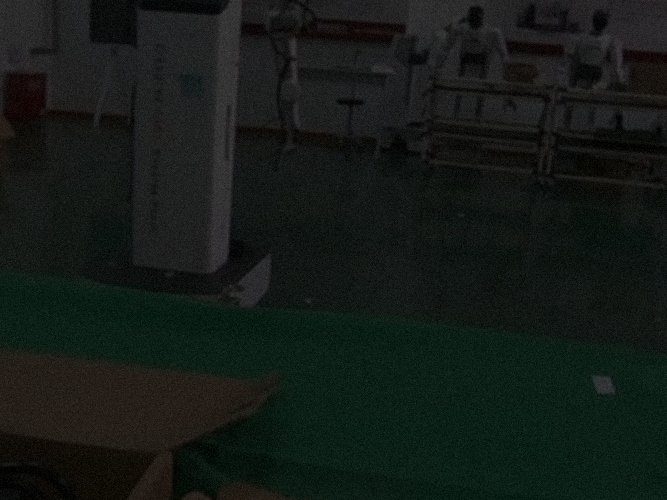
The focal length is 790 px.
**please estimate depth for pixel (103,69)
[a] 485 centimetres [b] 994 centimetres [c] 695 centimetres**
[c]

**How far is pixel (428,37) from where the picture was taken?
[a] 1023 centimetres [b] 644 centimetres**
[b]

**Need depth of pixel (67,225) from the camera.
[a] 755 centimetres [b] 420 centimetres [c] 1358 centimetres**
[b]

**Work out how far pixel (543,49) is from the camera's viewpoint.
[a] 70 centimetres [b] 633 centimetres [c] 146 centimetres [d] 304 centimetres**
[b]

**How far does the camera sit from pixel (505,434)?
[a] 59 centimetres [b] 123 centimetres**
[a]

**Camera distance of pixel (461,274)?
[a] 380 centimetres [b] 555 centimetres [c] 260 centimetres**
[a]

